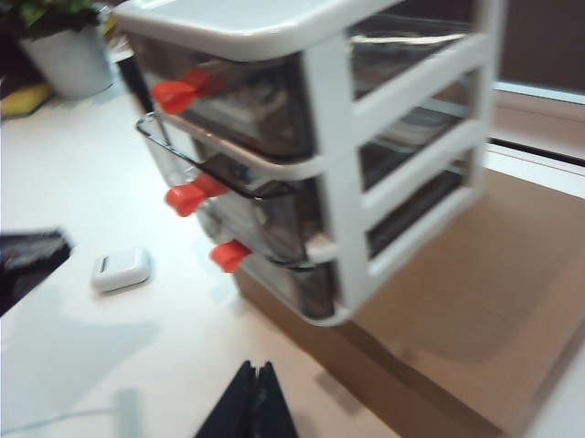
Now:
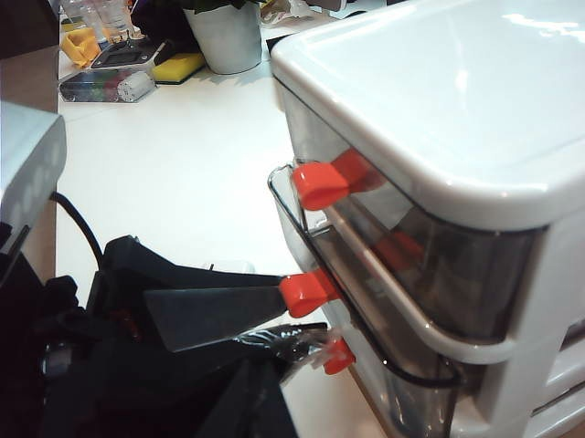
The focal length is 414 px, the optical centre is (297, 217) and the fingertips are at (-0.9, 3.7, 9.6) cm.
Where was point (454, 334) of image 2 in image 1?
[284, 160]
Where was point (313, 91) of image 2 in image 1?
[153, 24]
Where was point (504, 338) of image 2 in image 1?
[314, 153]
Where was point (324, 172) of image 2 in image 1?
[177, 85]
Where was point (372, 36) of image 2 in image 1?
out of view
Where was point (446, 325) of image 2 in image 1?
[277, 155]
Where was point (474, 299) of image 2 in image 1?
[285, 120]
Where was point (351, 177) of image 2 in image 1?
[197, 82]
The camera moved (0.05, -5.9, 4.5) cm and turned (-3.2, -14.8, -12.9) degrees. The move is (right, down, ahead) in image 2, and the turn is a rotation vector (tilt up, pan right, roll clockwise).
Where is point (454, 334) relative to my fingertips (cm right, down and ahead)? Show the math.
Same point in image 1: (284, 160)
Lens distortion: small
Without the rotation = (284, 160) rotated by (3.2, 14.8, 12.9) degrees = (409, 145)
Parallax in y = 145 − 334 = -189 px
Pixels from centre = 145 − 217 = -72 px
Depth = (focal length × move down − pixels from centre × move ahead) / parallax = (414 × (-5.9) − (-72) × 4.5) / (-189) = (-2442.6 − (-324)) / (-189) = -2118.6 / (-189) = 11.2 cm
Right of the camera = (x − centre x) × depth / focal length = (454 − 297) × 11.2 / 414 = 4.2 cm
Down from the camera = (y − centre y) × depth / focal length = (334 − 217) × 11.2 / 414 = 3.2 cm
From the fingertips = (right, down, depth) − fingertips = (4.2, 3.2, 11.2) − (-0.9, 3.7, 9.6) = (5.1, -0.5, 1.6) cm
Would closing now pinch that exact spot? no
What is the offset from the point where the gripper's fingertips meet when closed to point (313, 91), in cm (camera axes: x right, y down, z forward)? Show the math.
Same point in image 1: (153, 24)
Lens distortion: small
Without the rotation = (153, 24) rotated by (3.2, 14.8, 12.9) degrees = (310, -12)
Parallax in y = -12 − 91 = -103 px
Pixels from centre = -12 − 217 = -229 px
Depth = (focal length × move down − pixels from centre × move ahead) / parallax = (414 × (-5.9) − (-229) × 4.5) / (-103) = (-2442.6 − (-1030.5)) / (-103) = -1412.1 / (-103) = 13.7 cm
Right of the camera = (x − centre x) × depth / focal length = (313 − 297) × 13.7 / 414 = 0.5 cm
Down from the camera = (y − centre y) × depth / focal length = (91 − 217) × 13.7 / 414 = -4.2 cm
From the fingertips = (right, down, depth) − fingertips = (0.5, -4.2, 13.7) − (-0.9, 3.7, 9.6) = (1.4, -7.9, 4.1) cm
Would closing now pinch that exact spot? no
